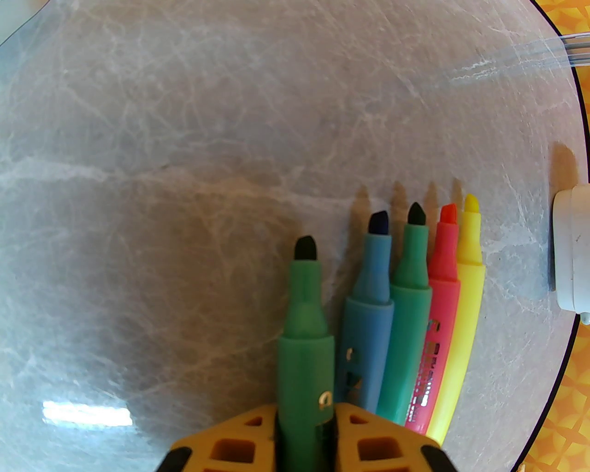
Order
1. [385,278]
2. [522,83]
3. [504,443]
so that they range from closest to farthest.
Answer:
[385,278]
[522,83]
[504,443]

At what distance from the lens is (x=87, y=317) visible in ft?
0.217

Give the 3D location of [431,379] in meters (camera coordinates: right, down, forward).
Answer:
(0.046, 0.044, 0.094)

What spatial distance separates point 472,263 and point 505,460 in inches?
12.33

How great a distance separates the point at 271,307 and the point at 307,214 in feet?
0.090

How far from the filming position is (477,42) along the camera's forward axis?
106mm

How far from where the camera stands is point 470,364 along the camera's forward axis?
13.1cm

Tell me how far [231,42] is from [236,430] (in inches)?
4.14

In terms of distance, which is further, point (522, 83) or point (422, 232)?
point (522, 83)

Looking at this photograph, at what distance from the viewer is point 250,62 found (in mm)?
72

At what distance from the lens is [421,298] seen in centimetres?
8.6

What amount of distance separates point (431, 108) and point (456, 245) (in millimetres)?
52

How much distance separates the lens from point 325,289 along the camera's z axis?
0.299ft

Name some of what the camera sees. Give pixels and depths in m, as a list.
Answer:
- uncapped green pen (304, 322): 0.073 m

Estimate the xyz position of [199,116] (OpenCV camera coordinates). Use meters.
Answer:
(-0.025, -0.035, 0.070)

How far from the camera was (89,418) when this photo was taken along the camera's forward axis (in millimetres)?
68

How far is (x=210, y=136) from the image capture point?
2.85 inches

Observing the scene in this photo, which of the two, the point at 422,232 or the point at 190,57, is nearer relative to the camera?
the point at 190,57
